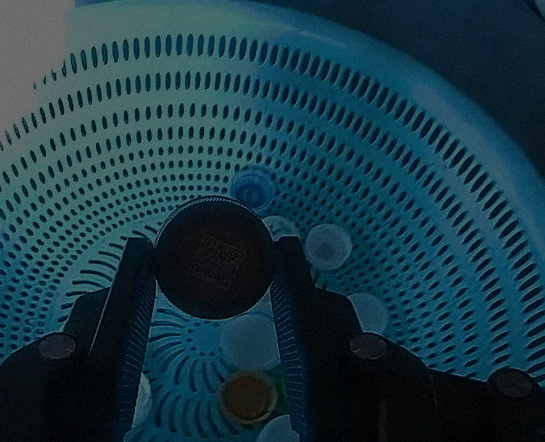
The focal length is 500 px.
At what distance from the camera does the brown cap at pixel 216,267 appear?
110 millimetres
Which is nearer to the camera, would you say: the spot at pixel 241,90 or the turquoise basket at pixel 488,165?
the turquoise basket at pixel 488,165
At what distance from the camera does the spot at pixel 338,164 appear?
315 millimetres
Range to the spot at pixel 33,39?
227 millimetres
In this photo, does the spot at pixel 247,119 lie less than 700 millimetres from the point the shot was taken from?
yes
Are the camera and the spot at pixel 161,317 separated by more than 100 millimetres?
yes
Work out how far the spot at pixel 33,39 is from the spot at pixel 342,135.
192 millimetres
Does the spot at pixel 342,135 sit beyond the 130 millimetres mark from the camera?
yes
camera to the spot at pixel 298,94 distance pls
300 millimetres
